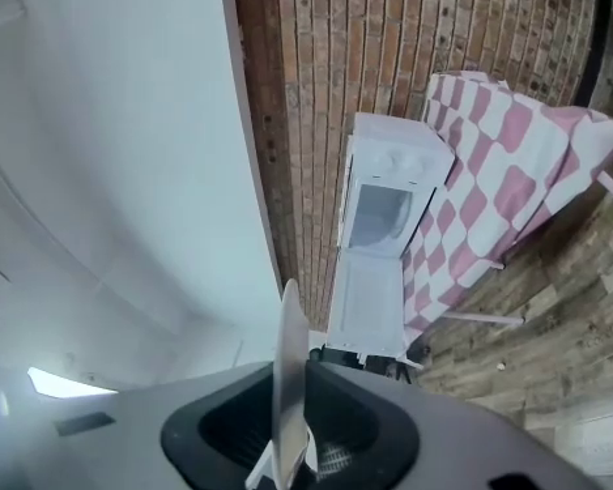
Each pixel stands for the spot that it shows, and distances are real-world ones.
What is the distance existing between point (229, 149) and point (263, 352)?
2572 mm

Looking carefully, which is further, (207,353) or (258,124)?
(207,353)

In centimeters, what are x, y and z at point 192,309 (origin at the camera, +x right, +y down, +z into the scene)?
(-171.2, 93.7, 260.8)

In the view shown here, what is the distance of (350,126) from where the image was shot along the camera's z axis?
2.475 ft

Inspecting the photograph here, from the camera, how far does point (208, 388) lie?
2.44 inches

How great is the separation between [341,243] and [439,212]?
1.176 ft

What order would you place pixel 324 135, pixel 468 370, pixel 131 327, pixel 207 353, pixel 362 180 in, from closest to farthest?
1. pixel 362 180
2. pixel 324 135
3. pixel 468 370
4. pixel 131 327
5. pixel 207 353

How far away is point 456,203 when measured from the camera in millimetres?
407

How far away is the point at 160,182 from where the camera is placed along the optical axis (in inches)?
37.41

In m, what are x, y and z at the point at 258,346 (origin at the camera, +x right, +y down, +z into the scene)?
(-0.686, 1.441, 2.529)

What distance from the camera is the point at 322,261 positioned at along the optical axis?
144.9 centimetres

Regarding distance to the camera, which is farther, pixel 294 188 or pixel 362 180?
pixel 294 188

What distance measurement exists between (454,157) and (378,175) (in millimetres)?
193

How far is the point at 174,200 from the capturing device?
104.5 centimetres

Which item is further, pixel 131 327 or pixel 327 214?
pixel 131 327

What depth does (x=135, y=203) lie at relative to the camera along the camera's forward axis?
1107 millimetres

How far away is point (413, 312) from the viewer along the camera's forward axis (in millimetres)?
538

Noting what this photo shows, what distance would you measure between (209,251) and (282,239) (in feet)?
1.841

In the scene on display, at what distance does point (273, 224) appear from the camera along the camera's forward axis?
125.5 cm

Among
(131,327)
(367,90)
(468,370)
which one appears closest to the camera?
(367,90)

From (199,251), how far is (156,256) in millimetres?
661

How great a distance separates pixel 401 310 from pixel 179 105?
114.8 cm

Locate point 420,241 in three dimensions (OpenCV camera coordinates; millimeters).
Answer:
(371, -18, 601)
